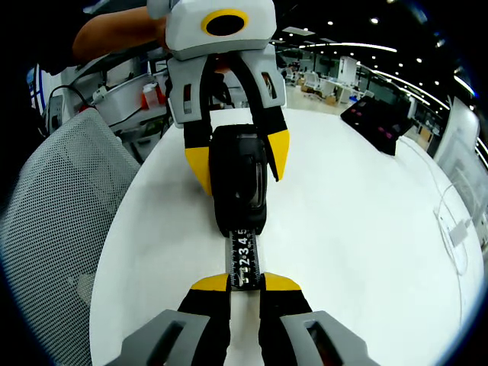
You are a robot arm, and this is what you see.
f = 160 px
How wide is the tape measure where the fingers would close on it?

2.2 cm

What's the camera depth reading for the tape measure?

12.0 cm

